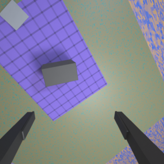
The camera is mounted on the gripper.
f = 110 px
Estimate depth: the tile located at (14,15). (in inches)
12.8 in
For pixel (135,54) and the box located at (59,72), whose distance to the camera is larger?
Pixel (135,54)
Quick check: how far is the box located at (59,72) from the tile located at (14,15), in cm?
22.1 cm
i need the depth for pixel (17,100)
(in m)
0.410 m
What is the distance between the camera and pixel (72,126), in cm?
51.8 cm
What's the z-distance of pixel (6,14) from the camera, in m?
0.319 m
